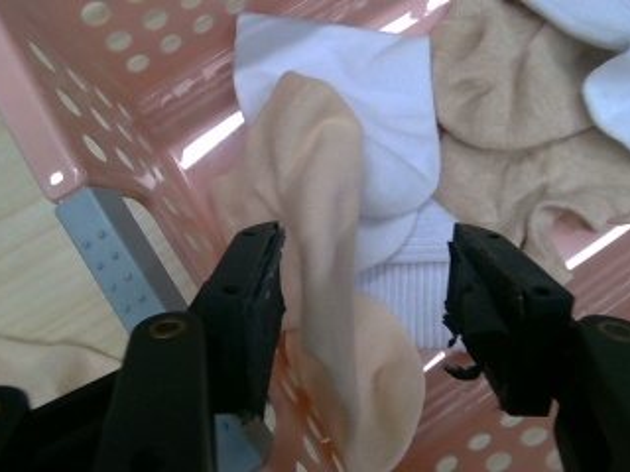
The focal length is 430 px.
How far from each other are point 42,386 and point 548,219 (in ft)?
0.716

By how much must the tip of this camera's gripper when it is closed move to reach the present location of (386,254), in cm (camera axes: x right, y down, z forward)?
(1.4, 0.0, 5.3)

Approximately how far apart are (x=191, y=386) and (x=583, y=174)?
0.582ft

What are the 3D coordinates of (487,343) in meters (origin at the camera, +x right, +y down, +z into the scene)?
(0.033, 0.021, 0.080)

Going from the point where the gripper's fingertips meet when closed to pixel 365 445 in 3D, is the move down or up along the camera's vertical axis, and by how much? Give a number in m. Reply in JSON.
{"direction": "down", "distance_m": 0.064}

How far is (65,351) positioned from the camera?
182mm

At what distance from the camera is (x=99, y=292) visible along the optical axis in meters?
0.185

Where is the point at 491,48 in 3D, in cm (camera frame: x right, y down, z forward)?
(7.3, -7.7, 17.2)

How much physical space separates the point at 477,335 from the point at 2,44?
12.9 centimetres

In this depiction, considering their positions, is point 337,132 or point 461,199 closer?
point 337,132

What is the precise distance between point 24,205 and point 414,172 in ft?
0.542

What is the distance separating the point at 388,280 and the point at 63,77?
130mm

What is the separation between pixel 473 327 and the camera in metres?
0.081

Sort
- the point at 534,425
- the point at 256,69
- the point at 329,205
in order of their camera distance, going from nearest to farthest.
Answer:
the point at 329,205
the point at 534,425
the point at 256,69

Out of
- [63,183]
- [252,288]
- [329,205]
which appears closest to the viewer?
[252,288]

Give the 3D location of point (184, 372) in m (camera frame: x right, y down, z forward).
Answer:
(-0.018, 0.019, 0.060)

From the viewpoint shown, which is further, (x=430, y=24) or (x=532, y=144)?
(x=430, y=24)

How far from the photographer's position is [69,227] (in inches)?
4.08

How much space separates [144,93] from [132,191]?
0.252 ft

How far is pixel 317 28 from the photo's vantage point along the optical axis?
0.179 meters

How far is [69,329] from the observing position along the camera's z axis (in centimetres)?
18.4

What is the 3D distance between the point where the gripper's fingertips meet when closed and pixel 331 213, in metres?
0.020

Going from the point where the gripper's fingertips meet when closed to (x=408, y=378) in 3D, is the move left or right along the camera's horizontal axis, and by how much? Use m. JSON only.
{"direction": "right", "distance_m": 0.021}

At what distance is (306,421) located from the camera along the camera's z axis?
0.461ft

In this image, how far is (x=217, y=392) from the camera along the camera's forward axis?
0.076m

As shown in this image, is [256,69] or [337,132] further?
[256,69]

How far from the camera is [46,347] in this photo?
7.15 inches
